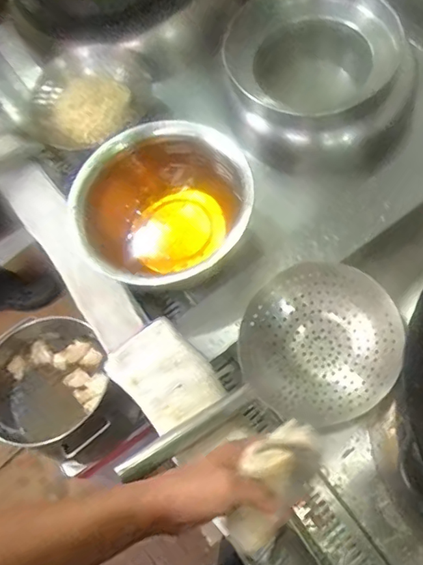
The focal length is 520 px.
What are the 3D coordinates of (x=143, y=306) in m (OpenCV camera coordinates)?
(-0.119, 0.043, 0.940)

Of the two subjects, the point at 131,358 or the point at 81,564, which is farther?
the point at 131,358

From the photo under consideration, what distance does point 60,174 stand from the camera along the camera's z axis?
1135 mm

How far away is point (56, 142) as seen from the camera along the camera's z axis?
43.35 inches

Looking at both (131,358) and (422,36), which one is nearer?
(131,358)

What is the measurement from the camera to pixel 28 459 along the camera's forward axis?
1706mm

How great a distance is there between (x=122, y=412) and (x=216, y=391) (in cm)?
46.9

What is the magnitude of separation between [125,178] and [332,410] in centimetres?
52.8

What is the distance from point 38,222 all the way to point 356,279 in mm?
689

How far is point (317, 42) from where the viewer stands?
3.185 ft

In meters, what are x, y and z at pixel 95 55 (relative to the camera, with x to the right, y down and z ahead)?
(-0.229, -0.454, 1.064)

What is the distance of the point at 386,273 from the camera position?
82.4 cm

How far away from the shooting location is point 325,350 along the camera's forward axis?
0.797 m

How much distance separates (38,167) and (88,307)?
0.381m

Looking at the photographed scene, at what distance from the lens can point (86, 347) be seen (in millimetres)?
1146

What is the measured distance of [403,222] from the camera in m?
0.833

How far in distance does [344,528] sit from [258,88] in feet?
2.669

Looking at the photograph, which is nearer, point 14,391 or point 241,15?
point 241,15

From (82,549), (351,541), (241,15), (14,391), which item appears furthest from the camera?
(14,391)

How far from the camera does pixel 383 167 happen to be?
99.2 centimetres

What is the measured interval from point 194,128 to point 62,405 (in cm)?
63.4

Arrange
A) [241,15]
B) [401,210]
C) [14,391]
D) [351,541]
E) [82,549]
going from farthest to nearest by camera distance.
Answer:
[14,391]
[241,15]
[401,210]
[351,541]
[82,549]

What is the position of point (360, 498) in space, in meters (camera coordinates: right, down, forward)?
(0.220, 0.319, 0.747)
